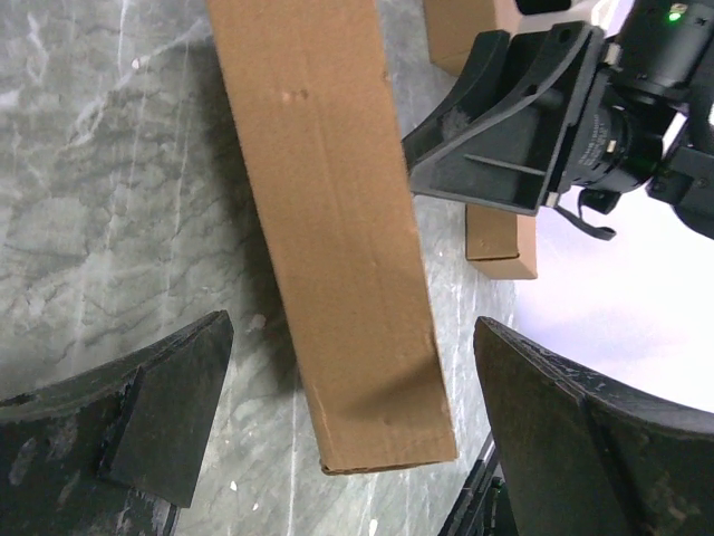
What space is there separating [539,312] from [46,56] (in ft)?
2.15

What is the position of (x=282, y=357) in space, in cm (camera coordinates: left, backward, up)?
(3.5, -20.7, -4.1)

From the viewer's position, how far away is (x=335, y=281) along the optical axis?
0.15 m

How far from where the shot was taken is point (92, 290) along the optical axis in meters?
0.14

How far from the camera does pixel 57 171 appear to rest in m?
0.13

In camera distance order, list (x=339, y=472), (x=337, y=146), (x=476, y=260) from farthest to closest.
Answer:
1. (x=476, y=260)
2. (x=339, y=472)
3. (x=337, y=146)

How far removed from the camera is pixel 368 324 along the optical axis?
15.1 cm

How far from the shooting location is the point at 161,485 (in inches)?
3.88

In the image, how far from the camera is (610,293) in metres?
0.60

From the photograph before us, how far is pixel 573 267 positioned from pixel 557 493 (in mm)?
593

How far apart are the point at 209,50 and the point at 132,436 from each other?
158 millimetres

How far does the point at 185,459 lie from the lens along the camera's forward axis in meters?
0.11

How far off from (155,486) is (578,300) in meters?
0.64

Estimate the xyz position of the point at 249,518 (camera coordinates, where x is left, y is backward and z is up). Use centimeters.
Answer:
(4.5, -18.4, -10.5)

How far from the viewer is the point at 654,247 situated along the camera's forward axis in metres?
0.56

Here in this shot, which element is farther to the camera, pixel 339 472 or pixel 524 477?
pixel 339 472

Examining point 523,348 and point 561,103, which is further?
point 561,103

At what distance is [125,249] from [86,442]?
8.9 cm

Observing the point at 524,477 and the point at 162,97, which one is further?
the point at 162,97

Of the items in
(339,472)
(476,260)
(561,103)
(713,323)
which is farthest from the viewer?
(713,323)

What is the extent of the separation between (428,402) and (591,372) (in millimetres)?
69

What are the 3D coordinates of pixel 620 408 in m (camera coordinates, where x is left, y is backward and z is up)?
(-0.045, -0.073, -0.023)

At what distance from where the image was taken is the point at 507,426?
0.12 meters
